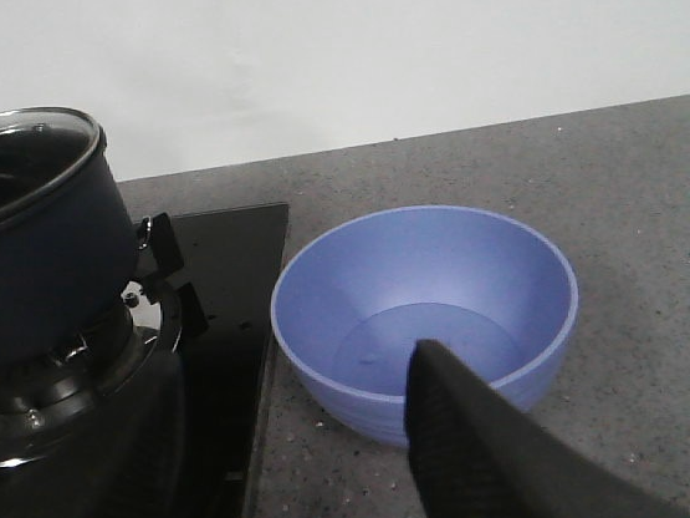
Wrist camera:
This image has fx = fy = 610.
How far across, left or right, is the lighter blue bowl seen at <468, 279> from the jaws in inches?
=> right by 4.2
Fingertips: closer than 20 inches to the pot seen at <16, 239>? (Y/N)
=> Y.
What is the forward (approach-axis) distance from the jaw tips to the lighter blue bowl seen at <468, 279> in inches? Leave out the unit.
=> 9.2
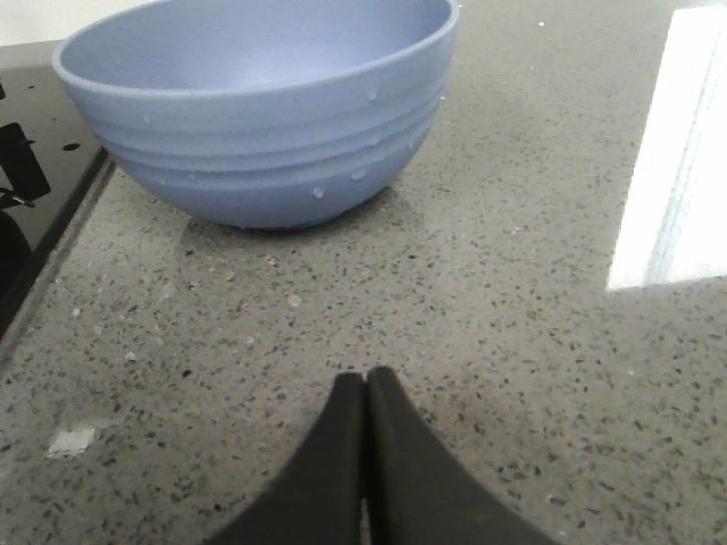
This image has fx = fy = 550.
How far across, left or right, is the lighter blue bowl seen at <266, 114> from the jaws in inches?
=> left by 1.1
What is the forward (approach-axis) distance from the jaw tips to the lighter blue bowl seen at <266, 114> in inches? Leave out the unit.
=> 2.6
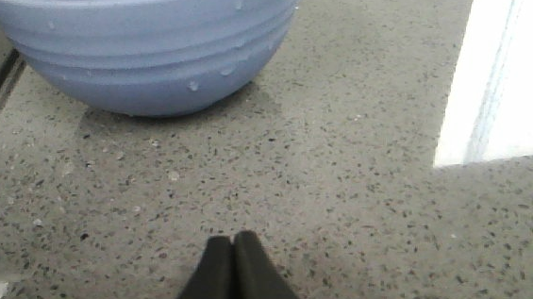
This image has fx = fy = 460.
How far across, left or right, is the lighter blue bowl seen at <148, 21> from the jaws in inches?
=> left by 1.2
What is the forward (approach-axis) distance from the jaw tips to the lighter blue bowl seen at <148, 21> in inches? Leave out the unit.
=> 2.6
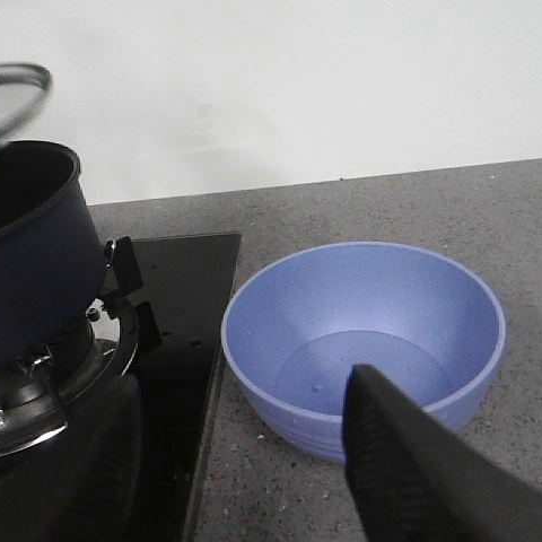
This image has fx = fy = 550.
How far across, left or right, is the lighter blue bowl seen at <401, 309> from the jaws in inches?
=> right by 4.2
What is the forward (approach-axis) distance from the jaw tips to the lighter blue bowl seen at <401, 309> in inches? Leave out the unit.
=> 9.0
